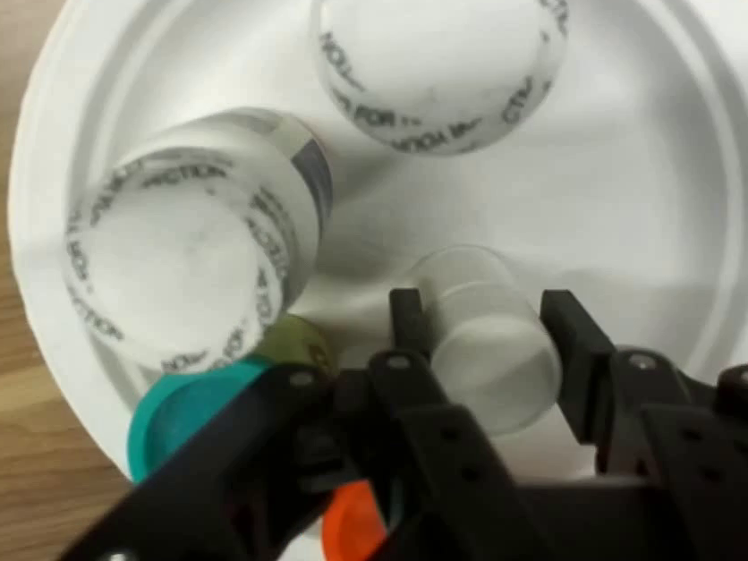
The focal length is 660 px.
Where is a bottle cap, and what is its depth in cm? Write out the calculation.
Location: (433, 24)
Edges: (316, 35), (566, 35)
Span in the image = 566 - 316 = 250 px
Real span: about 3.9 cm
Depth = focal length * real span / span in the image = 660 * 3.9 / 250 = 10.3 cm
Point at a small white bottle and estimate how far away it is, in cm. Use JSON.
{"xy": [491, 346], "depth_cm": 14.7}
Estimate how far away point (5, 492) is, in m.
0.225
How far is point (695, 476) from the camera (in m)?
0.088
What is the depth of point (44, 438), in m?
0.219
